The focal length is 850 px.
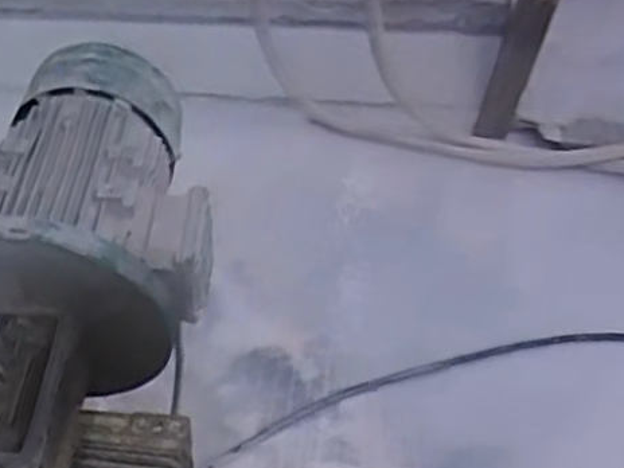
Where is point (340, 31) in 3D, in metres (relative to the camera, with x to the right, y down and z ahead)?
(0.058, -0.457, 2.022)

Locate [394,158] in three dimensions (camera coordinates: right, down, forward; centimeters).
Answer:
(16.1, -15.0, 178.0)

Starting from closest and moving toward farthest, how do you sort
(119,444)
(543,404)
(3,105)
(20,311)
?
1. (20,311)
2. (119,444)
3. (543,404)
4. (3,105)

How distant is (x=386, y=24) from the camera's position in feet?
6.672

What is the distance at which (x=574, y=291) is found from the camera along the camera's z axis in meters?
1.663

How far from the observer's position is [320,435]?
140.1 cm

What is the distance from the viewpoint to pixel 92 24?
2.018m

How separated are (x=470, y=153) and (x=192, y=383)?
76.7 centimetres

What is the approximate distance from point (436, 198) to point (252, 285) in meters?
0.400

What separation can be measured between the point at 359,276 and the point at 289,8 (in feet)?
2.237

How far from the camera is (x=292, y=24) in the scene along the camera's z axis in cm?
202.8

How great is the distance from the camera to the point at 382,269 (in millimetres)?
1651

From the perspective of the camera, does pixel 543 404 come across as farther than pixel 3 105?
No

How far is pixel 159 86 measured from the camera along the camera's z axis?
2.350 ft

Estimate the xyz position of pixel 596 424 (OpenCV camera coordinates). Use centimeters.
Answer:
(44.9, 30.7, 141.2)

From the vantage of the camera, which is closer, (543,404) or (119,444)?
(119,444)

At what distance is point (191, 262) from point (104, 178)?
0.299 ft

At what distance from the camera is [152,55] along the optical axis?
6.987ft

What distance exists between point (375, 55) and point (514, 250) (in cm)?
60.0

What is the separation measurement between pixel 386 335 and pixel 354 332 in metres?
0.062

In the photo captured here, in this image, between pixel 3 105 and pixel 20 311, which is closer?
pixel 20 311

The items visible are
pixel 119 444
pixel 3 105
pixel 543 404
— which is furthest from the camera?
pixel 3 105

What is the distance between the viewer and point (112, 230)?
0.608 metres
